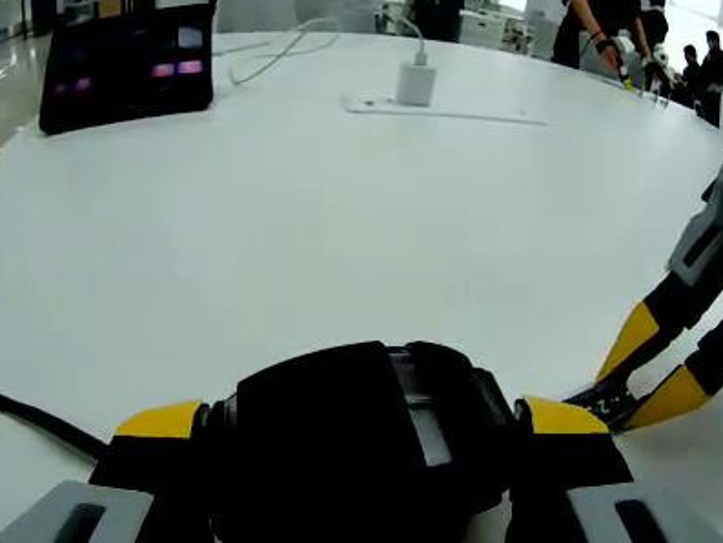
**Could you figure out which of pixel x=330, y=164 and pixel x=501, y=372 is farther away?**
pixel x=330, y=164

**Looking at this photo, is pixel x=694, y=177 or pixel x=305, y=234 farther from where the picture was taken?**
pixel x=694, y=177

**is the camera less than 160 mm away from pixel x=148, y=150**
nope

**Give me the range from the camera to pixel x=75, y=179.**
270 mm

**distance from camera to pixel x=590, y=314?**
218 mm

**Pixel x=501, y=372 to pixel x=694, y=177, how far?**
583 mm

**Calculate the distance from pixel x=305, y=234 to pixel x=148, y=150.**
202 mm

